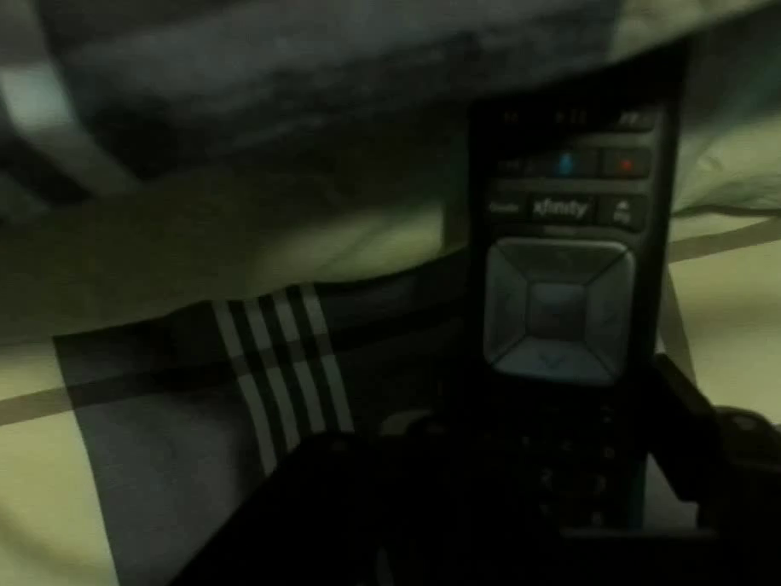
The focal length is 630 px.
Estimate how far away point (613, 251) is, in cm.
13.2
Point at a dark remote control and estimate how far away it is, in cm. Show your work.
Location: (575, 139)
Opposite edges: (471, 271), (660, 289)
Apparent size = √((660 - 471)² + (289 - 271)²) = 190 px
Actual size ≈ 4.1 cm
Depth = focal length · actual size / apparent size = 630 · 4.1 / 190 = 13.6 cm
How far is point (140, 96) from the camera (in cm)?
6.5
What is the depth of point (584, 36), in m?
0.078
